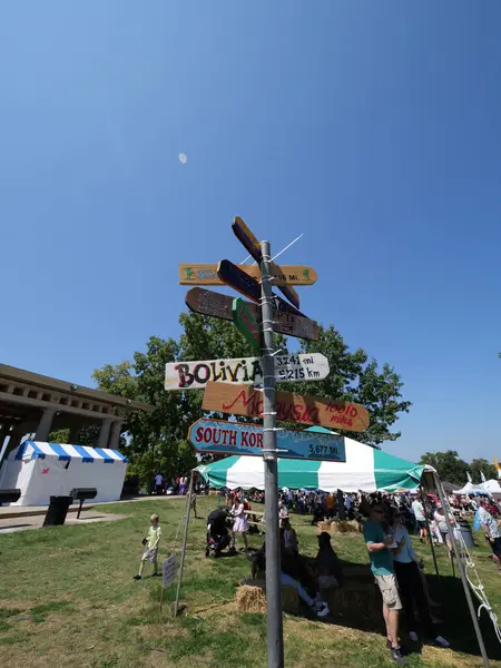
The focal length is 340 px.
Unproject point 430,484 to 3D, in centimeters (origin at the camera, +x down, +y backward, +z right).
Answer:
(291, -661, 347)

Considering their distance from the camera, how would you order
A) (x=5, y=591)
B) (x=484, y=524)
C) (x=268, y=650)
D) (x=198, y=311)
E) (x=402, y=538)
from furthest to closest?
1. (x=484, y=524)
2. (x=5, y=591)
3. (x=402, y=538)
4. (x=198, y=311)
5. (x=268, y=650)

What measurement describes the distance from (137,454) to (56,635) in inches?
1297

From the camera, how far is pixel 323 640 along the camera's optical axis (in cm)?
499

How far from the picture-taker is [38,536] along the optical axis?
1139cm

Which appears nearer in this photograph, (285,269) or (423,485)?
(285,269)

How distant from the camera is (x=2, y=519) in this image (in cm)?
1447

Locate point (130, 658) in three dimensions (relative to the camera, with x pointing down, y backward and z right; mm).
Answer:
(4197, -4426, -1548)

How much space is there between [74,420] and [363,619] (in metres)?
30.9

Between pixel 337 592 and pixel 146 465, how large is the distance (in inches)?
1136

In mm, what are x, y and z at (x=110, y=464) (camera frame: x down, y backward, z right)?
(8141, -21297, -8696)

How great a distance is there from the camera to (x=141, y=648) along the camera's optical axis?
4664 mm

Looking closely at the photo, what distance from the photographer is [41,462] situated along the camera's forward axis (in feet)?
58.0

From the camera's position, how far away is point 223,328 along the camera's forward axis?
37.7 metres

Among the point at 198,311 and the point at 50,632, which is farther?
the point at 50,632

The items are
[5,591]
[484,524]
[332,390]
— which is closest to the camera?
[5,591]

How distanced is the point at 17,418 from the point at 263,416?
40143mm

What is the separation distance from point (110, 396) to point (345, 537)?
66.0 feet

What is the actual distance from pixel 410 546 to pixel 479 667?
5.23 ft

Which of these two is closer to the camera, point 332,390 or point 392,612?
point 392,612

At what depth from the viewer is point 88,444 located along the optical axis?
1748 inches

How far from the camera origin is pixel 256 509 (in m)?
21.5

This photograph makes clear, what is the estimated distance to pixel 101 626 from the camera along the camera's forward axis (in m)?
5.30
